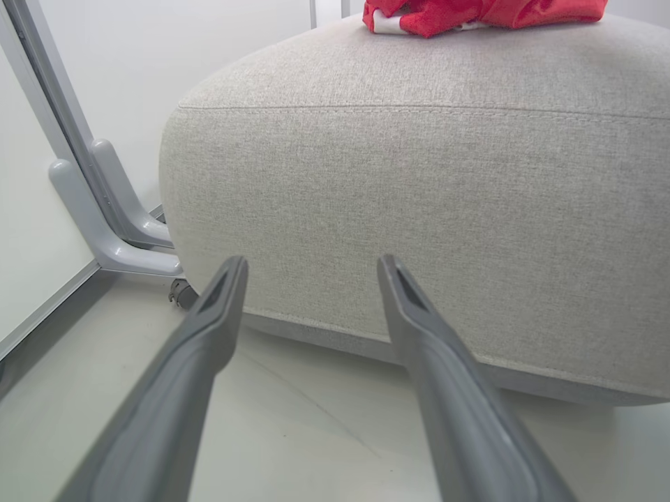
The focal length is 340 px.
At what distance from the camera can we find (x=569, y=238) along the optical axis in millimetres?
228

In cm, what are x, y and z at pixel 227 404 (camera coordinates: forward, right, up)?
(42.5, -13.4, -19.2)

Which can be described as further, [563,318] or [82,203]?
[82,203]

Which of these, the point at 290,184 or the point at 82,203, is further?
the point at 82,203

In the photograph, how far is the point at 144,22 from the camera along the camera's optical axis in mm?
562

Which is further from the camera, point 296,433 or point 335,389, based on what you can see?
point 335,389

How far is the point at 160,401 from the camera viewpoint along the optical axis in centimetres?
6.4

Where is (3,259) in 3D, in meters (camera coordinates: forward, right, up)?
(0.403, -0.422, -0.012)

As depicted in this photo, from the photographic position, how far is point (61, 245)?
48.0cm

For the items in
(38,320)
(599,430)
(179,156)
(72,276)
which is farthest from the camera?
(72,276)

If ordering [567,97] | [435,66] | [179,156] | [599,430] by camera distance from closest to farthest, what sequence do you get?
[567,97], [435,66], [179,156], [599,430]

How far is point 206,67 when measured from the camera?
2.438ft

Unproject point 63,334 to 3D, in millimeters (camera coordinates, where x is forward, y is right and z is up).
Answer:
(519, -432, -134)

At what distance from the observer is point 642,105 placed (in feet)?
0.667

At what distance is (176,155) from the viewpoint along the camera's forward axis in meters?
0.308

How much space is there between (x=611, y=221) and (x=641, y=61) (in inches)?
4.54

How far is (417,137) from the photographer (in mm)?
233

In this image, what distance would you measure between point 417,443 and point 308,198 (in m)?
0.300

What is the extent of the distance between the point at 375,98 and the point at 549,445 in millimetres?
393

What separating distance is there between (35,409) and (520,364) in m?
0.581

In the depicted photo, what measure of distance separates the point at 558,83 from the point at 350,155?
0.144 meters

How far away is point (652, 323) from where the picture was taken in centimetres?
24.2

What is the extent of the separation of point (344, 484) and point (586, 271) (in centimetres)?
30.3
